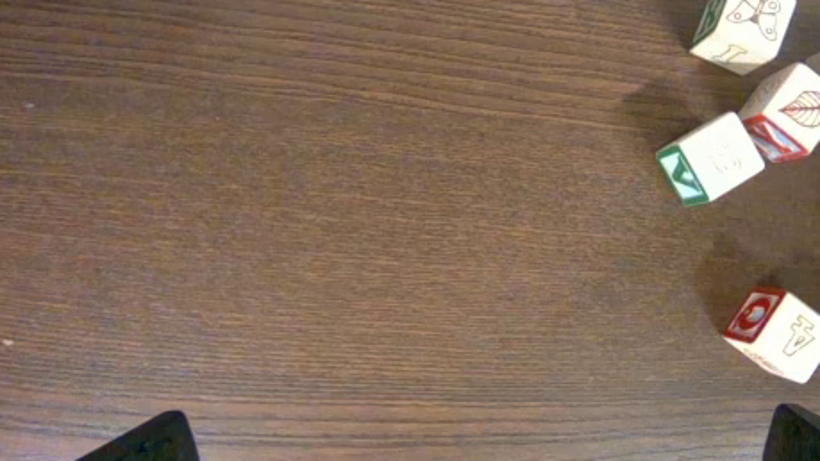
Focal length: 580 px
i wonder if the green-faced cube at (711,161) is wider than 0.02 meters yes
